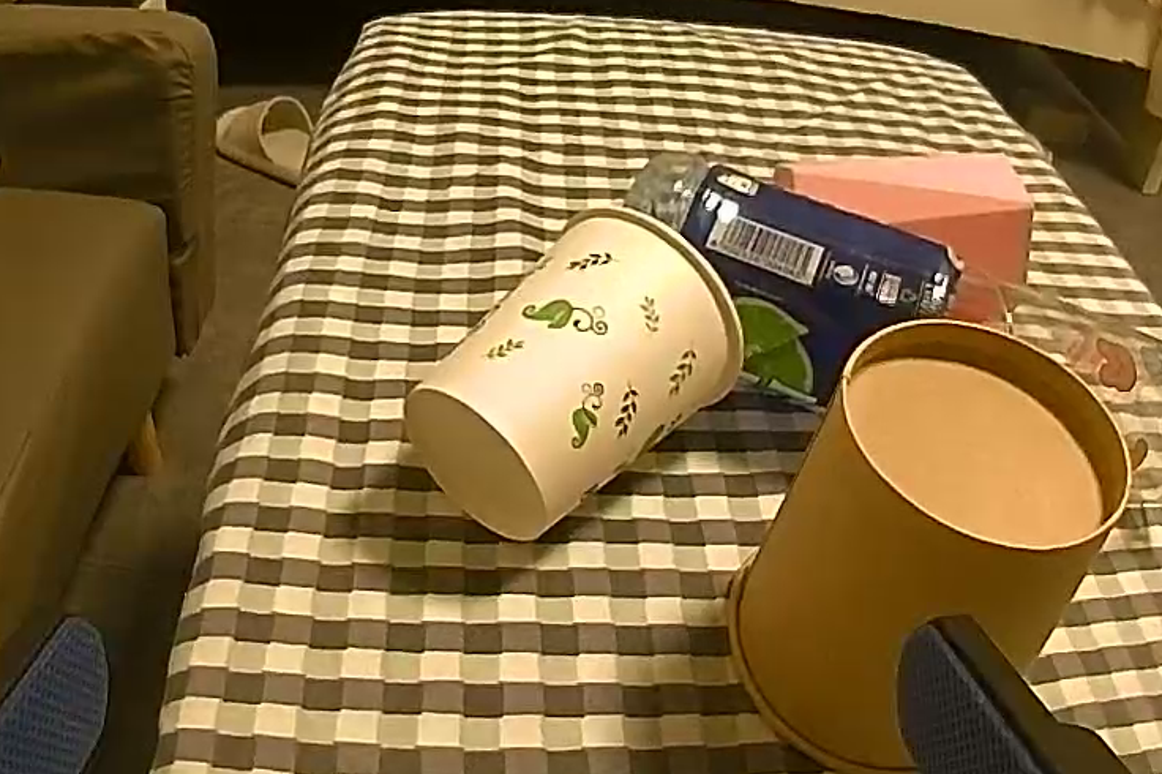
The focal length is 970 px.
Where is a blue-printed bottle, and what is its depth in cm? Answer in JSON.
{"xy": [820, 278], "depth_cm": 27.9}
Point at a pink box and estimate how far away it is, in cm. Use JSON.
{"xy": [960, 199], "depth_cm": 33.0}
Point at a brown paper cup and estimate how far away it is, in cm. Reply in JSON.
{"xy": [960, 485], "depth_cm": 18.9}
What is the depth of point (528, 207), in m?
0.408
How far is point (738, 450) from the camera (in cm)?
30.5
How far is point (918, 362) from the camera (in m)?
0.221
